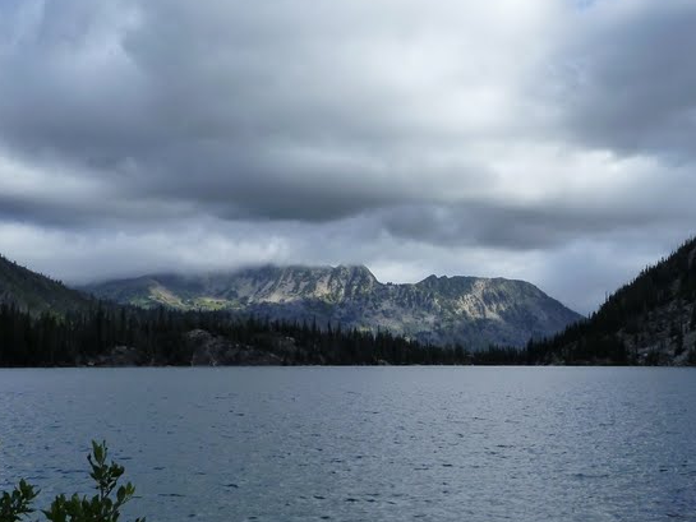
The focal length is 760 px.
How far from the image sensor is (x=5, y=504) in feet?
41.3

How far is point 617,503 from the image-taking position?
44392mm

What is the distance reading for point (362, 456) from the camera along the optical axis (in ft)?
223

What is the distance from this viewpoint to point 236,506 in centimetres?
4540

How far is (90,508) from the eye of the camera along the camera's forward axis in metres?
12.1

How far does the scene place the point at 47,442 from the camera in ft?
245

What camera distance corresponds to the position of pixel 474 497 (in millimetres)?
47451

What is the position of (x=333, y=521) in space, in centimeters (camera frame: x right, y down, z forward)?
(-56, 1353, 4122)

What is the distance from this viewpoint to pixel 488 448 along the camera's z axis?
7287cm

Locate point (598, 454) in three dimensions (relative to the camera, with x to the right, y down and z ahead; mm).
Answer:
(21887, 16800, 65729)

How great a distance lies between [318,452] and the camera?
70077 millimetres

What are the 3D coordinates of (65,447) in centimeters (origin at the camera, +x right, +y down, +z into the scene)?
(-2438, 1615, 7111)

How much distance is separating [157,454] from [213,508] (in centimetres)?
2474
